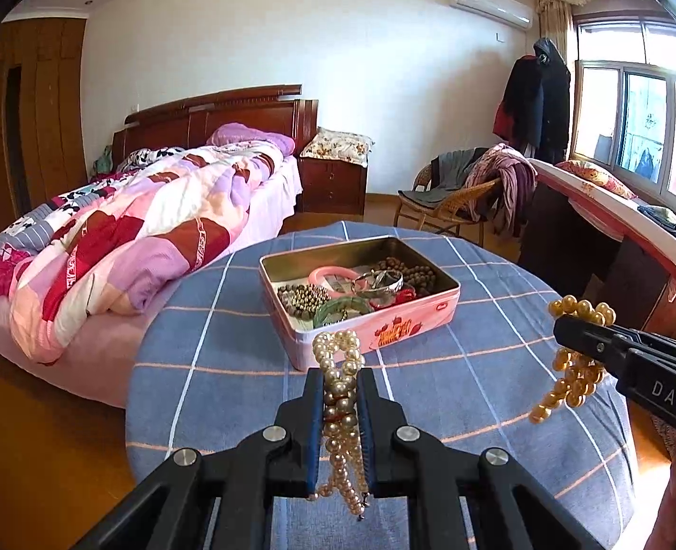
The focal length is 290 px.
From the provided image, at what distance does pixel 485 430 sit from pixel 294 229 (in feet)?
6.389

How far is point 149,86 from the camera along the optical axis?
6.525ft

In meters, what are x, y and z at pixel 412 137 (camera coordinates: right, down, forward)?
(0.657, -1.225, 2.344)

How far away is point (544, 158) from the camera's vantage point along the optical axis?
1.689m

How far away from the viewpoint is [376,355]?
11.03 inches

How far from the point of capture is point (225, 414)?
0.677 ft

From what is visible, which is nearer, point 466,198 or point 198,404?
point 198,404

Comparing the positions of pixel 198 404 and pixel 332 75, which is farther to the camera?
pixel 332 75

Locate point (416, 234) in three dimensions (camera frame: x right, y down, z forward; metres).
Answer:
(0.142, -0.075, 0.519)

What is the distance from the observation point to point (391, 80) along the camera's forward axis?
2.084 metres

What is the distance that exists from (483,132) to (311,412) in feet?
9.589

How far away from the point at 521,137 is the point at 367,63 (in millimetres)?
1381

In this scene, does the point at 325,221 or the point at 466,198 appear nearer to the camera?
the point at 466,198

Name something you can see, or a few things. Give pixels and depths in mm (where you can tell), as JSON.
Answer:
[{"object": "dark desk", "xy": [596, 254]}, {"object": "patchwork quilt", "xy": [120, 240]}, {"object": "white pearl necklace", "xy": [342, 402]}, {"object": "open pink tin", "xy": [411, 319], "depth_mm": 289}, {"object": "blue checked table", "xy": [220, 345], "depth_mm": 275}]

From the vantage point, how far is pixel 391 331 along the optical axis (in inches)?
11.14

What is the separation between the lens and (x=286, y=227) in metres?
2.075

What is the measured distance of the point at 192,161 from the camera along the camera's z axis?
1479mm

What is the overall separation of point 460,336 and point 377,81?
249.5cm
